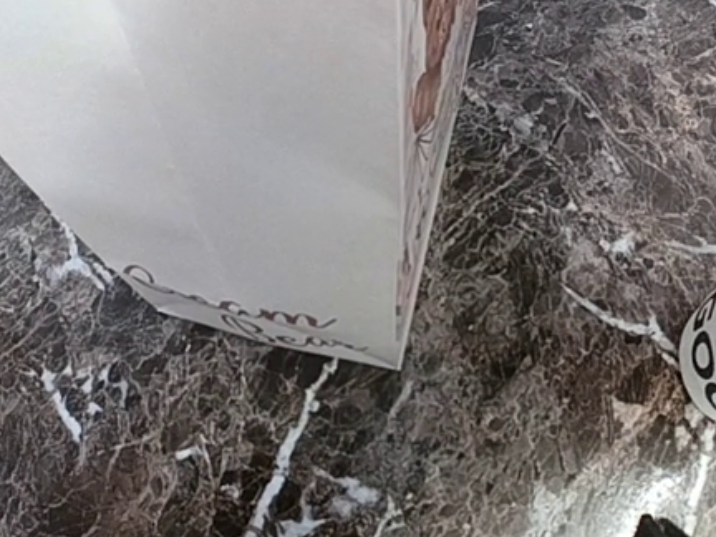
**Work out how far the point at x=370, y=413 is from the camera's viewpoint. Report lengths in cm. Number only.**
22.5

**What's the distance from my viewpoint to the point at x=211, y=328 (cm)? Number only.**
24.4

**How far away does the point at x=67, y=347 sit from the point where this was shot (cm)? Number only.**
24.3

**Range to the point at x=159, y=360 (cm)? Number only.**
23.9

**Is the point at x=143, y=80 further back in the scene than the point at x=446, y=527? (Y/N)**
N

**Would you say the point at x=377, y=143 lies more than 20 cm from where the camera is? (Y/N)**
N

